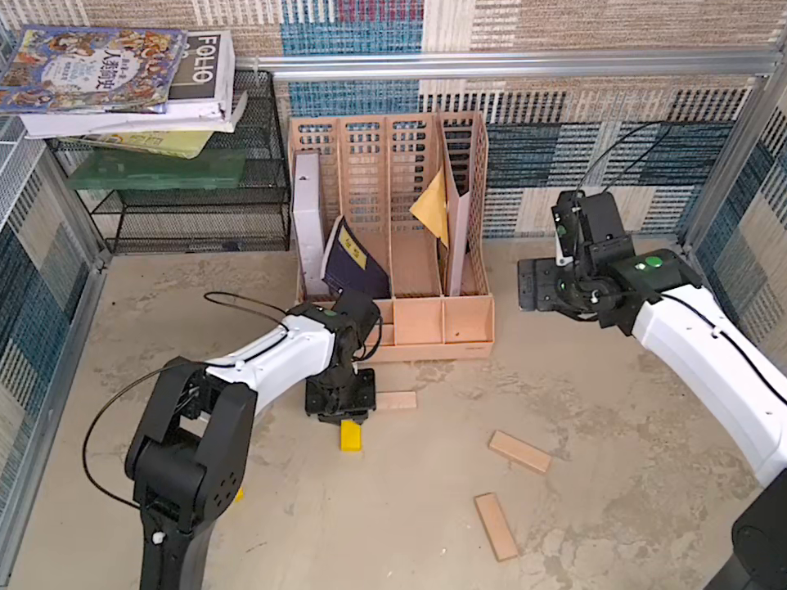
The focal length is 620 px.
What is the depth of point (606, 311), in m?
0.603
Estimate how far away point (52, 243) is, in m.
1.119
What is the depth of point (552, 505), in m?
0.903
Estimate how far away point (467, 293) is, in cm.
114.7
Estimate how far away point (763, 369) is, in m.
0.512
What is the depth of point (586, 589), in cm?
82.7
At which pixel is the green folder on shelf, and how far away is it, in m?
(132, 169), 0.991 m
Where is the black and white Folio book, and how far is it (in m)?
(204, 100), 0.810 m
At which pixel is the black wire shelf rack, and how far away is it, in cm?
(258, 213), 102.9 cm
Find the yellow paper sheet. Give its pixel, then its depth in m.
(430, 207), 0.923 m
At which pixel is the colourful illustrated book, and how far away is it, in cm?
(65, 77), 81.9 cm
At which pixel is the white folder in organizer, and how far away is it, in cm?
(308, 206), 99.3 cm
